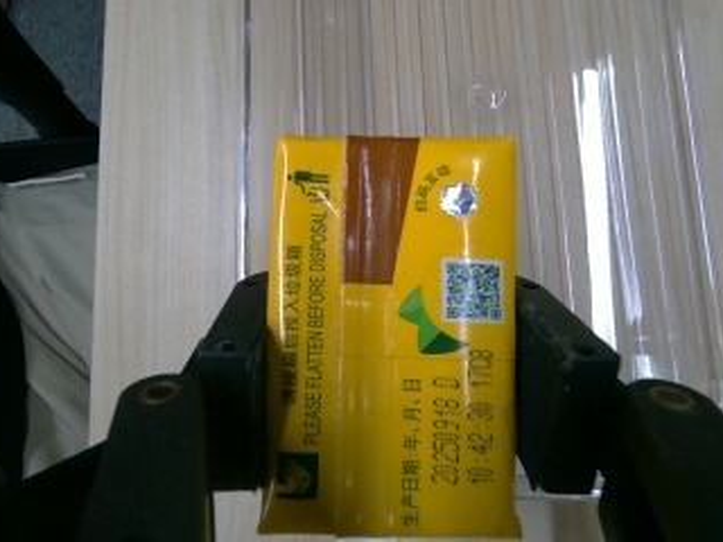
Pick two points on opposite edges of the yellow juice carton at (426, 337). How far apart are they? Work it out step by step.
True span ≈ 3.3 cm
Opposite edges: (272, 337), (514, 337)
Apparent span = 514 - 272 = 242 px
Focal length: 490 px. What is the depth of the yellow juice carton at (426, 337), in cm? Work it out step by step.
Distance = focal length * true span / apparent span = 490 * 3.3 / 242 = 6.7 cm
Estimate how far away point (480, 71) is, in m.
0.200
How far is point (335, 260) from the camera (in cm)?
6.7
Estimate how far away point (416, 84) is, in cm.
20.2
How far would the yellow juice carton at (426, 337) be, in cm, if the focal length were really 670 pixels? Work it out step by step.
Distance = focal length * true span / apparent span = 670 * 3.3 / 242 = 9.1 cm
